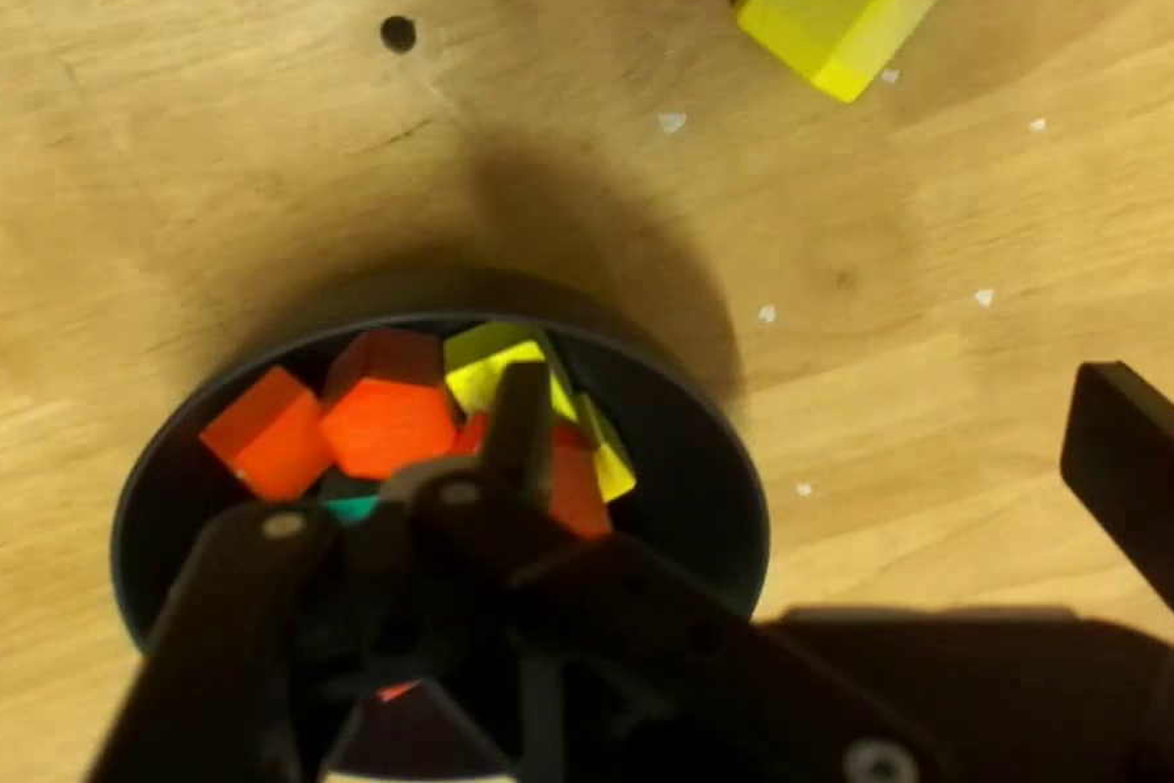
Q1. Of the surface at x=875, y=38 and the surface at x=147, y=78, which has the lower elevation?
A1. the surface at x=147, y=78

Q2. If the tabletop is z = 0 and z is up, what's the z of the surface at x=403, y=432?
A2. around 2.8 centimetres

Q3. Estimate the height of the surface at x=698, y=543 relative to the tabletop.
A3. around 4.6 centimetres

